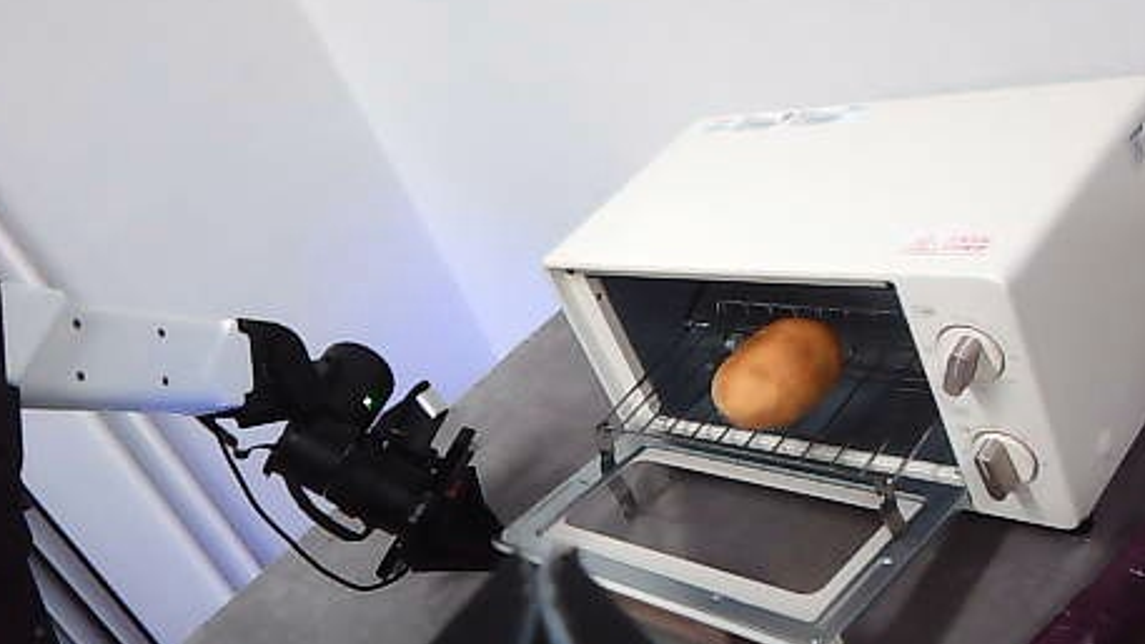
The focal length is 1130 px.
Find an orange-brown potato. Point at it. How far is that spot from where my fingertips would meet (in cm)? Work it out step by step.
Where the fingertips would meet: pixel (547, 577), depth ≈ 13.4 cm
Orange-brown potato: pixel (775, 377), depth ≈ 70.7 cm
Forward = object depth − fingertip depth = 70.7 − 13.4 = 57.3 cm
Right of the fingertips ≈ 14.2 cm
Down from the fingertips ≈ -1.5 cm
Total distance = √(forward² + right² + down²) = √(57.3² + 14.2² + (-1.5)²) = 59.1 cm
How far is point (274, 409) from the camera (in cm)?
80.3
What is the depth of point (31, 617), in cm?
57.9
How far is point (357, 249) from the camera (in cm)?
176.4
